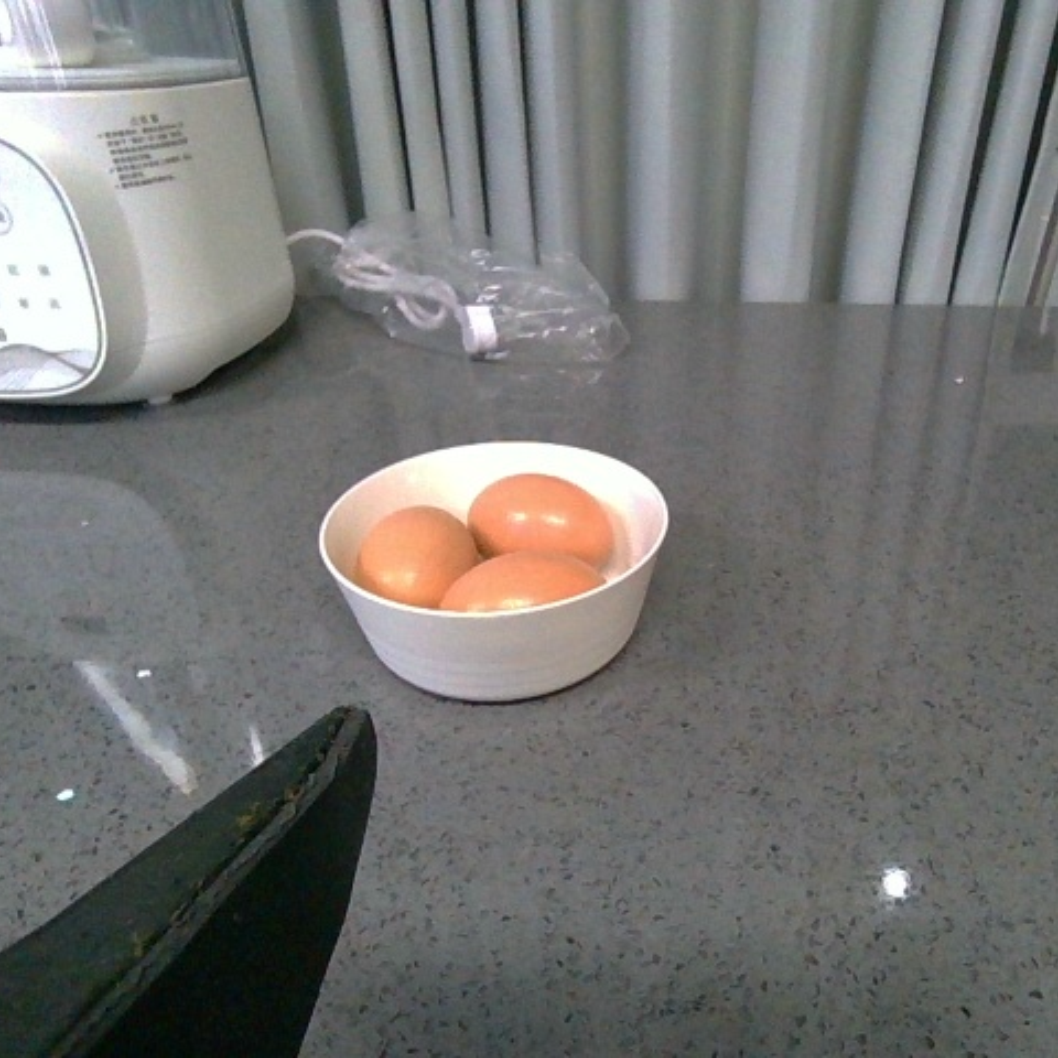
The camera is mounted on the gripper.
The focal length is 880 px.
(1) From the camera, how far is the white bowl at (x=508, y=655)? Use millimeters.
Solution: Roughly 270 millimeters from the viewpoint.
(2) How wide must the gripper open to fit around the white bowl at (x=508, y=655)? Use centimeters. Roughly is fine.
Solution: The white bowl at (x=508, y=655): about 11 centimeters.
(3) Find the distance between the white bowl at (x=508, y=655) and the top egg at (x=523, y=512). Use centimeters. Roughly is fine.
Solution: That's roughly 7 centimeters.
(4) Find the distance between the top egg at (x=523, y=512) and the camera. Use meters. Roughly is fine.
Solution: Roughly 0.33 meters.
